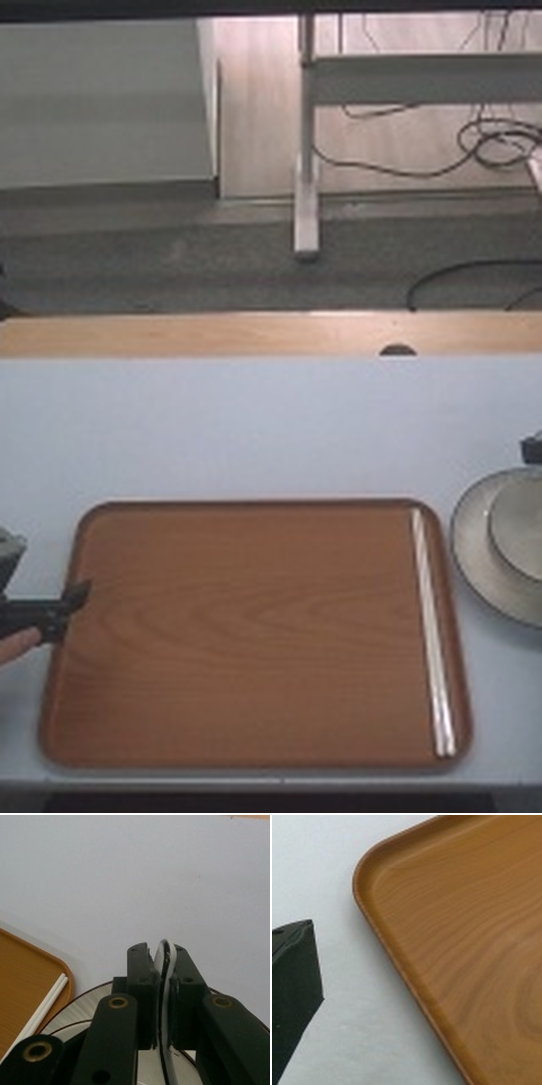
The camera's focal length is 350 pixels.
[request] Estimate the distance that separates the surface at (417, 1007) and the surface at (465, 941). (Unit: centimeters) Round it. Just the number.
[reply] 4
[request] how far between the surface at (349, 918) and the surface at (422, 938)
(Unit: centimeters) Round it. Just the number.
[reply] 4
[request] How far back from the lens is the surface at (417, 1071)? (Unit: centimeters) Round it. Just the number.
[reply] 15
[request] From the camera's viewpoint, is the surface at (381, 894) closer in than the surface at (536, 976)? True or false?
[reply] false
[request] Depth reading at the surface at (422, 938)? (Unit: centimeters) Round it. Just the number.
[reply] 18
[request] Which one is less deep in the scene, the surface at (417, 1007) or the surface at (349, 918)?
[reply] surface at (417, 1007)
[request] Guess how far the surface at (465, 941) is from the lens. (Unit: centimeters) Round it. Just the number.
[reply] 18
